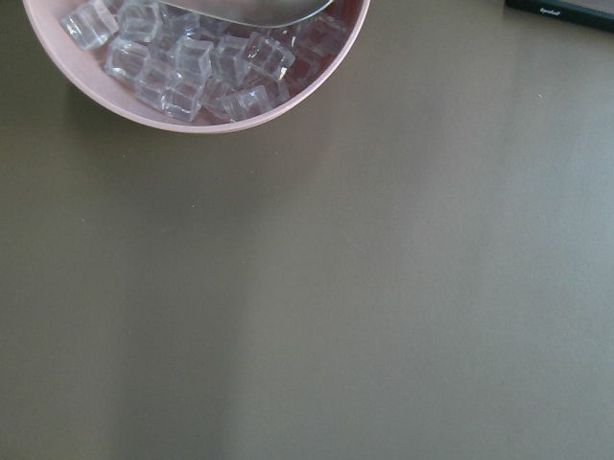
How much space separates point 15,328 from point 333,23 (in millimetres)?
320

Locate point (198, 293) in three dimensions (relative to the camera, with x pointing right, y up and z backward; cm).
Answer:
(-8.5, -5.0, -34.2)

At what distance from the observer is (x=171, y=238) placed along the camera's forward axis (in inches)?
13.41

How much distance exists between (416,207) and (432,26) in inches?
5.61

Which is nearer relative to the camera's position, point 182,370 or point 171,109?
point 171,109

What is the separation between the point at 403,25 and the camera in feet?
1.135

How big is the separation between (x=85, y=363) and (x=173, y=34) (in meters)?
0.250

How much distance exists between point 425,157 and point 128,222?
23.5 cm

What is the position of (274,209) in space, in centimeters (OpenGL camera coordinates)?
(-2.6, 1.5, -34.3)

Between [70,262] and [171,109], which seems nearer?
[171,109]

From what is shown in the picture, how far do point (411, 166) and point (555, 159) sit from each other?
11.6cm

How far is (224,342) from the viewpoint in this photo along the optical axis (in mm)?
343

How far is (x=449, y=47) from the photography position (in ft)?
1.139

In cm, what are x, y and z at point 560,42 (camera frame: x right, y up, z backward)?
(20.0, 14.8, -35.1)

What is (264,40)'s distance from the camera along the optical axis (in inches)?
11.19

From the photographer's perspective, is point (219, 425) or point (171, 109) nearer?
point (171, 109)

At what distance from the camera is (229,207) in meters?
0.342

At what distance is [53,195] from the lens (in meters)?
0.337

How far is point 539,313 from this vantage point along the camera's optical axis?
35.1 centimetres

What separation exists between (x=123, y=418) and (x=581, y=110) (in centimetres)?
43.2

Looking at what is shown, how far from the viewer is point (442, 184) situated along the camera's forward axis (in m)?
0.348
